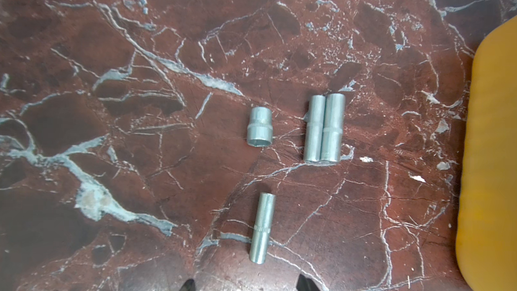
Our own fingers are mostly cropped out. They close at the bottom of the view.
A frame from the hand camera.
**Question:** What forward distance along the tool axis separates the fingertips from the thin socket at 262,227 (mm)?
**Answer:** 53 mm

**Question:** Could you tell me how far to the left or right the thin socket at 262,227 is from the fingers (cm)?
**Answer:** 1 cm right

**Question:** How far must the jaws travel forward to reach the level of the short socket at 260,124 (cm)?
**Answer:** 8 cm

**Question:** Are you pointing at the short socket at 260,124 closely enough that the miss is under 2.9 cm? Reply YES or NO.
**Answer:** NO

